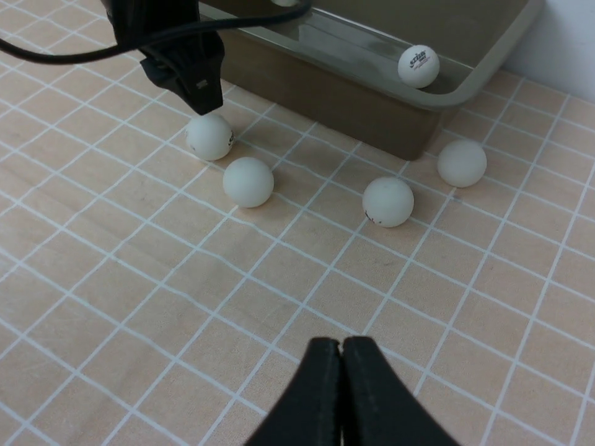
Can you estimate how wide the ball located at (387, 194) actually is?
approx. 3.9 cm
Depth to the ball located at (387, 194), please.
approx. 42.2 cm
